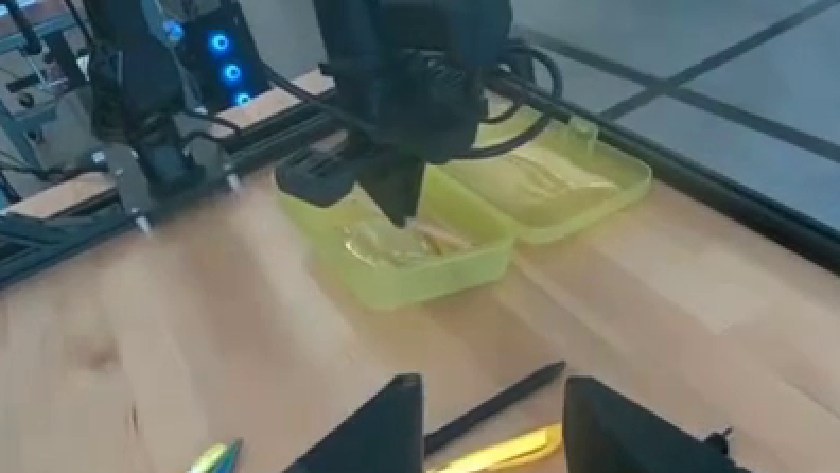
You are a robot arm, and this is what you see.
Suppose the orange pencil near (208, 459) gets nudged to the left in the picture; would it end up more centred?

No.

A person stands in front of the camera, facing it. Which of their hands, right or left, is nearer to the orange pencil near (208, 459)?

Right.

